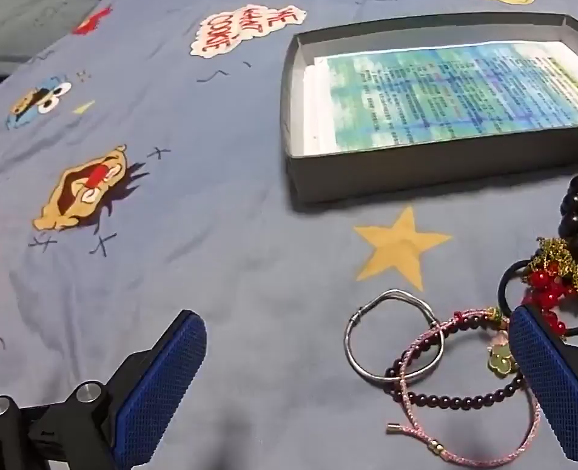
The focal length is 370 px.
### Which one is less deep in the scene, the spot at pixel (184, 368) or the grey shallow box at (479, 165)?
The spot at pixel (184, 368), by the look of it.

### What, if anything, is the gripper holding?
The gripper is open and isn't holding anything.

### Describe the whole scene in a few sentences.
A blue-grey cloth printed with cartoon characters and a yellow star is spread out beneath an open, dark shallow box containing papers with a blue-green top sheet. Several bracelets and beaded items, including a silver-coloured bangle and a pink braided band, lie at the lower right. Two gripper fingers with blue pads reach in from the bottom corners.

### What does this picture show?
It shows an open gripper over a cartoon-printed cloth with a shallow box of papers and a group of bracelets on it.

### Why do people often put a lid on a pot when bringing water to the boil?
The lid keeps heat in, so the water boils faster.

